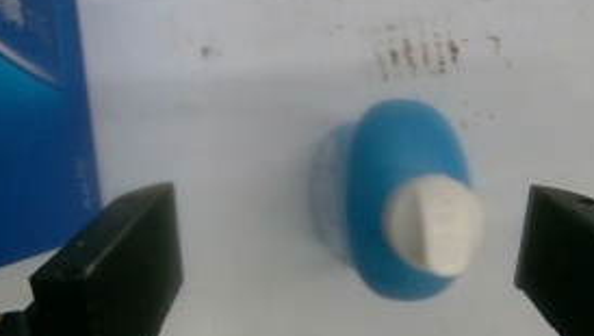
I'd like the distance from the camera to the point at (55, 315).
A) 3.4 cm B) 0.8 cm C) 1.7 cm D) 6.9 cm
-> D
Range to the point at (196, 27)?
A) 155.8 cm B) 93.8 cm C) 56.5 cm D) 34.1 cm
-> D
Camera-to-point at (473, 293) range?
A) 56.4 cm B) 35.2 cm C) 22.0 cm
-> B
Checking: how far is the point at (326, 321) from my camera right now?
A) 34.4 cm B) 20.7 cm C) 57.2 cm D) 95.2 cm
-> A
